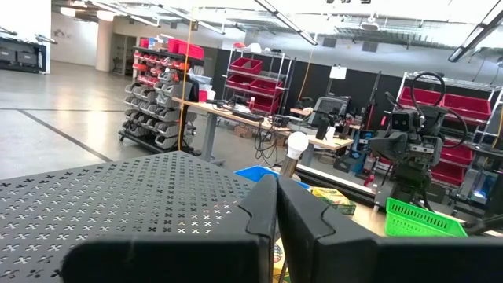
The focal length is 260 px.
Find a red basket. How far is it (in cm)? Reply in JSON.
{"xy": [252, 67], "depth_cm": 490.6}
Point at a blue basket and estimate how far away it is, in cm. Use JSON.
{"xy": [254, 172], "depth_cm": 65.3}
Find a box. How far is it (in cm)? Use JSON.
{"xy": [244, 132], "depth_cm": 473.1}
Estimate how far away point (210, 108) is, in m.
2.452
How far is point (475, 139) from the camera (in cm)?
352.2
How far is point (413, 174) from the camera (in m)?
0.639
